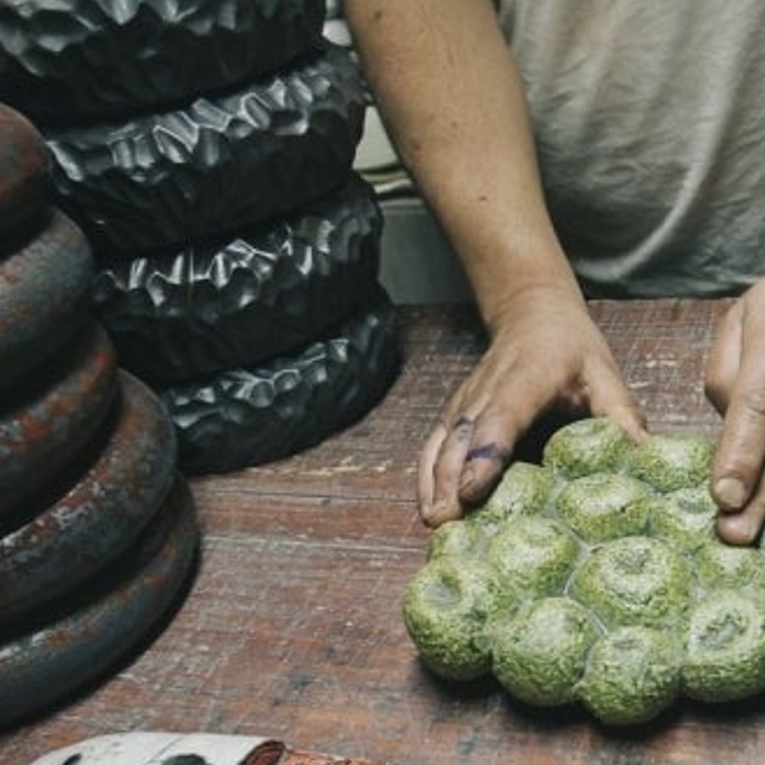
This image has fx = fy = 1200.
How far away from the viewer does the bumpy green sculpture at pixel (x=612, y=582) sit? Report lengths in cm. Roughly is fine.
54 cm

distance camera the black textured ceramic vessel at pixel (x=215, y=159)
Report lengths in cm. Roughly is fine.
61 cm

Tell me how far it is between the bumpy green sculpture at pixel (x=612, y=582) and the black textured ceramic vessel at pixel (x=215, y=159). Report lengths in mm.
301 mm

